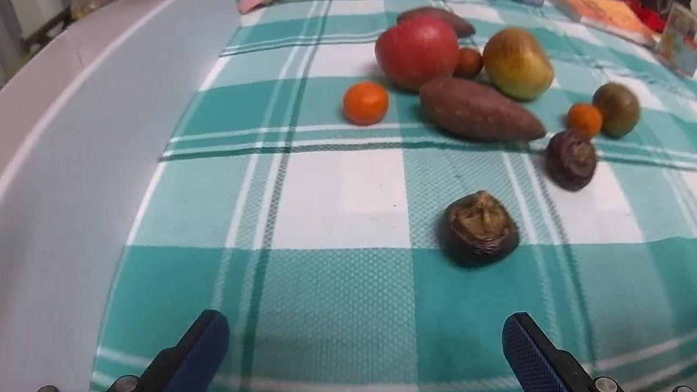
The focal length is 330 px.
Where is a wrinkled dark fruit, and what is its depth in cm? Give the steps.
Position in the image: (479, 230)
Endpoints: (459, 199), (495, 261)
Span in the image = sqrt((495 - 459)^2 + (261 - 199)^2) = 72 px
Real span: about 3.6 cm
Depth = focal length * real span / span in the image = 330 * 3.6 / 72 = 16.5 cm
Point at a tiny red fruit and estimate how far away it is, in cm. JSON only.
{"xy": [469, 61], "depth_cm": 25.3}
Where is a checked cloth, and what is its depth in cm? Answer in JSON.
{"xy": [347, 294], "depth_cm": 16.0}
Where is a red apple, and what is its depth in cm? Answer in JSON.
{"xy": [418, 50], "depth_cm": 22.0}
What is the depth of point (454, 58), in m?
0.230
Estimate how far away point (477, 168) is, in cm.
20.6
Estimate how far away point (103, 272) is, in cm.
15.6
